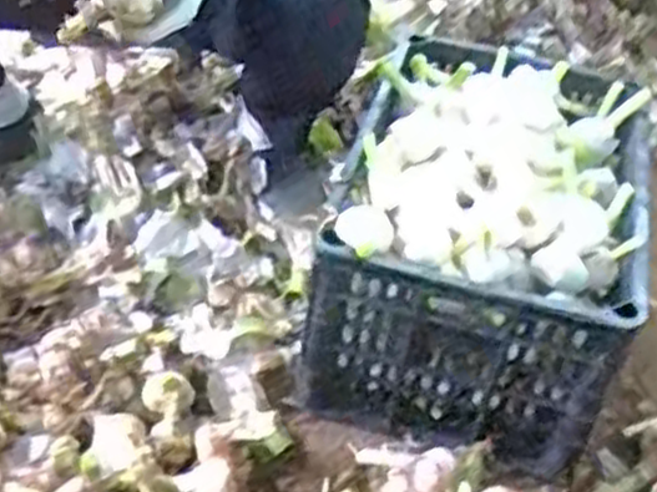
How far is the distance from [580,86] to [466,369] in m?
0.398

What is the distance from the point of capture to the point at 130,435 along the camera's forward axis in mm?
932

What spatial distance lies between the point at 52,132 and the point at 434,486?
0.727 m

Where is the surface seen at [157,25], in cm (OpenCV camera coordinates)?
(-15.9, -20.6, 88.6)

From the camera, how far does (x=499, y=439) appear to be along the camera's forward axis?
0.971 m

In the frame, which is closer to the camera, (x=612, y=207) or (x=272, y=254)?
(x=612, y=207)

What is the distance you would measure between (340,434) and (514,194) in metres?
0.302

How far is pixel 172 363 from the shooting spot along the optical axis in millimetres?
1027

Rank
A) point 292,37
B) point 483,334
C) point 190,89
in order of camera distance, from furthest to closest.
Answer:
point 190,89
point 292,37
point 483,334

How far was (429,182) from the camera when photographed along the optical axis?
38.40 inches

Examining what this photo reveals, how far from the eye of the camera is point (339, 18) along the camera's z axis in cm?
108.6

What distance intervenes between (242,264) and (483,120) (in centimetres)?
32.9

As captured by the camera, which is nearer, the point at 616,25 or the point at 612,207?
the point at 612,207

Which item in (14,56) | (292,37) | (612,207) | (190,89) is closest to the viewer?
(612,207)

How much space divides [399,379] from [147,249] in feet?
1.135

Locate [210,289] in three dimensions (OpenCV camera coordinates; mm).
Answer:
(-139, 51, 1117)

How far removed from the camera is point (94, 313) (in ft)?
3.558

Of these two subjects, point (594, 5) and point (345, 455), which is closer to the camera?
point (345, 455)

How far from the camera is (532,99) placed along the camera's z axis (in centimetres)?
112.5

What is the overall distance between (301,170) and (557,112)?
1.063 ft

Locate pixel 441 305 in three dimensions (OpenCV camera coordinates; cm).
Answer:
(10.5, 5.5, 89.5)

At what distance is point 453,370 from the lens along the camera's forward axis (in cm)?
95.1

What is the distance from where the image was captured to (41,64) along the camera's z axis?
4.985ft
